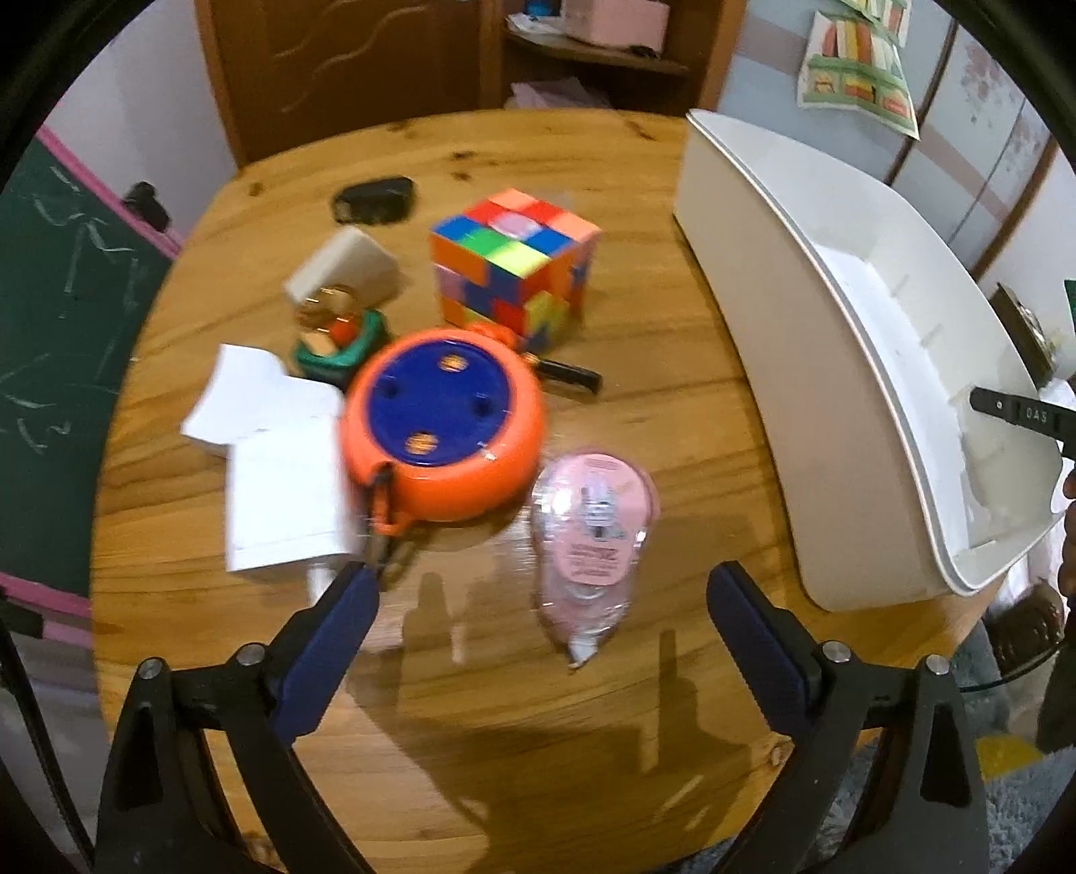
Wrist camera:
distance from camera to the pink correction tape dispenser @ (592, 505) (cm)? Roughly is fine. Roughly 15 centimetres from the viewpoint.
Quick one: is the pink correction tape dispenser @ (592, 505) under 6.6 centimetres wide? yep
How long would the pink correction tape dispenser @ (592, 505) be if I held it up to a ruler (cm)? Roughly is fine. 7 centimetres, roughly.
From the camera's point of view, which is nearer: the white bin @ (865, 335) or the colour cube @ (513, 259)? The white bin, by the look of it.
